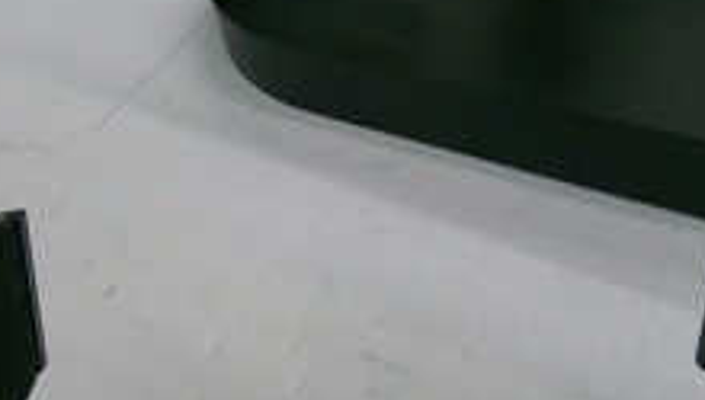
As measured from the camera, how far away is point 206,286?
0.21m

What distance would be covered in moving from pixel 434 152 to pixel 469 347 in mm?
74

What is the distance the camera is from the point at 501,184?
22.6cm

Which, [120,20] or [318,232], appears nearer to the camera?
[318,232]

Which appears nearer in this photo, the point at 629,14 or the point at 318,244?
the point at 318,244

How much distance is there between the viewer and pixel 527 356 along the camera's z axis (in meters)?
0.19

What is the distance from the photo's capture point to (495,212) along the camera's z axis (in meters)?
0.22

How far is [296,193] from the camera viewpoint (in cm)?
23.2

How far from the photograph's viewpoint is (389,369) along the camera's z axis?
0.616 feet

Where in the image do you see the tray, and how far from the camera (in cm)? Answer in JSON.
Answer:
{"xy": [607, 126], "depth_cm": 20.0}

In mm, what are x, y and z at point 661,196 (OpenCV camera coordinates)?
(89, -1, 210)

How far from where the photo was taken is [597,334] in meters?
0.19

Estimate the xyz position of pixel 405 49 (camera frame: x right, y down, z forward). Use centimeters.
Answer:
(2.0, -5.8, 27.3)

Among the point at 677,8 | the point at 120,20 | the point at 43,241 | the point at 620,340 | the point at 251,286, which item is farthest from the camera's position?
the point at 120,20

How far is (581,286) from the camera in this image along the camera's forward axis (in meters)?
0.20

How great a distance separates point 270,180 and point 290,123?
0.03 metres

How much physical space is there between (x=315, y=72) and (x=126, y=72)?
0.10 metres

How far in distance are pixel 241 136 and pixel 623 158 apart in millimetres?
127
